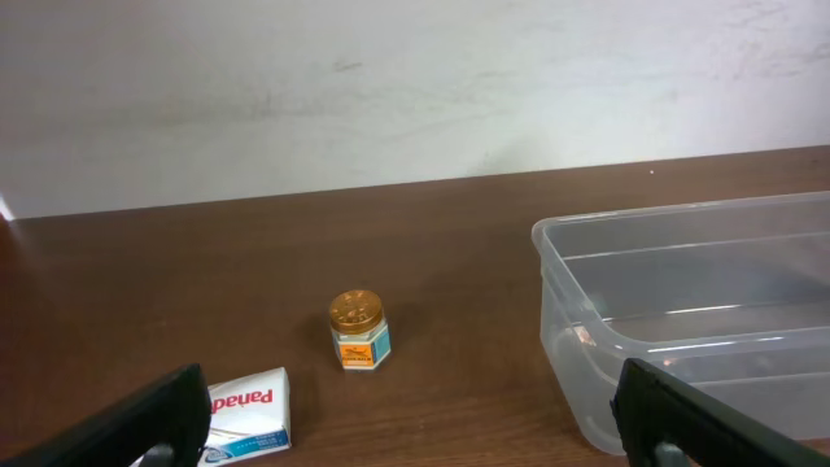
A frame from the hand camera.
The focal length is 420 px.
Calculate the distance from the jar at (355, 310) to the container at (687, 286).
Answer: It comes to 10.1 in.
